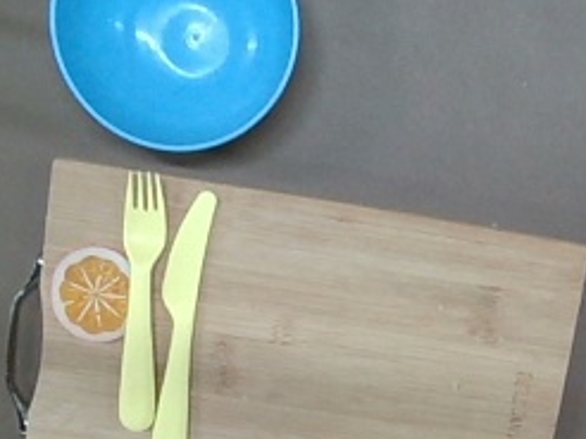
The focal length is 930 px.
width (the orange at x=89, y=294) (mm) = 47
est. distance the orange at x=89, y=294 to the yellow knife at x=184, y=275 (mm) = 60
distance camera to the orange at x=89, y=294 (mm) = 563
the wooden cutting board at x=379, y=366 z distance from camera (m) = 0.58
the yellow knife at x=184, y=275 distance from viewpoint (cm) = 56
